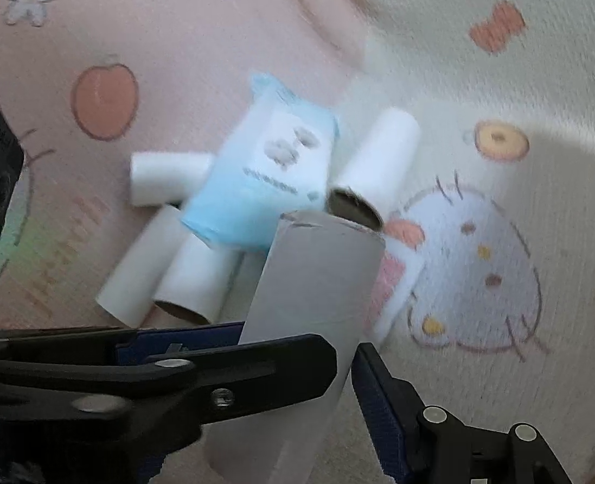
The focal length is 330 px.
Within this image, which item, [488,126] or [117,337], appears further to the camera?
[488,126]

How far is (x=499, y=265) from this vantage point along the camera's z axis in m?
0.177

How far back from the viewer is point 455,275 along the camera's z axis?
18.6 centimetres

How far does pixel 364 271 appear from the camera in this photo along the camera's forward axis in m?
0.111

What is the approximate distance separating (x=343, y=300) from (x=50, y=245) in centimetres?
22.8

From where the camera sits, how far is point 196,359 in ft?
0.232

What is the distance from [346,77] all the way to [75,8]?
0.792 feet

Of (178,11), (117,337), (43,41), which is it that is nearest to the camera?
(117,337)

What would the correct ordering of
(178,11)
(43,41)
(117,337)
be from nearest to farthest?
1. (117,337)
2. (43,41)
3. (178,11)

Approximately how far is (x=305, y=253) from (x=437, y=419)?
0.064 m

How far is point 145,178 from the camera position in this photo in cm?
23.3

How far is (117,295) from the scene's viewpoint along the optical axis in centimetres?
21.4

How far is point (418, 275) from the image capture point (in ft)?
0.635

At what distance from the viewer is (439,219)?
21.1 centimetres

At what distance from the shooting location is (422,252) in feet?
0.663

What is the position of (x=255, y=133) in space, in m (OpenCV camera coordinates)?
(-0.029, -0.077, 0.228)

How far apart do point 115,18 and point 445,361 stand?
34.6cm

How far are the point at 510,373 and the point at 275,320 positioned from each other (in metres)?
0.135

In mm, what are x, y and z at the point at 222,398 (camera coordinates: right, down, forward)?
(-17, 37, 72)

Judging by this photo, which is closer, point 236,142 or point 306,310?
point 306,310

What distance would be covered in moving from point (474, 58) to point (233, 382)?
0.905 feet

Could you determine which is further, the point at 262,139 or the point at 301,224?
the point at 262,139

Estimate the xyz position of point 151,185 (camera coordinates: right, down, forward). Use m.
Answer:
(-0.111, -0.044, 0.236)
